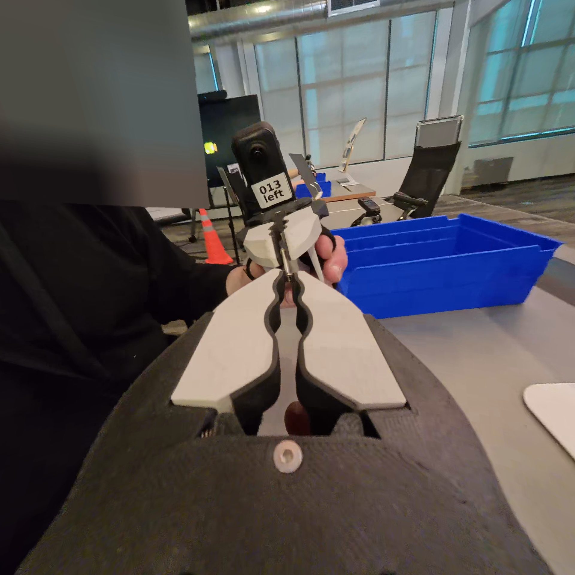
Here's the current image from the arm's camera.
depth excess of point (52, 323) over point (567, 552)	0.06 m
front-most of the grey table at (466, 358), point (547, 522)	point (547, 522)
depth reading for point (405, 284)	0.35 m
true distance point (52, 323) to the grey table at (466, 358)	0.44 m
foreground pick, point (487, 112) vs point (44, 514)	point (44, 514)
